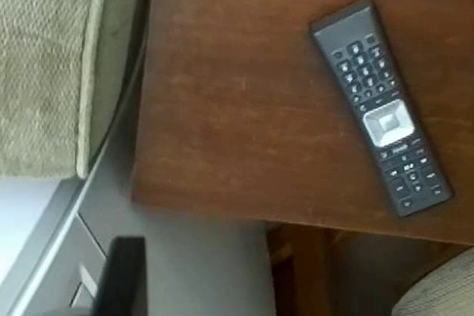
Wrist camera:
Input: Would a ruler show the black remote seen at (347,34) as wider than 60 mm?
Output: No
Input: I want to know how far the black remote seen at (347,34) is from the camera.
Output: Approx. 21.4 in
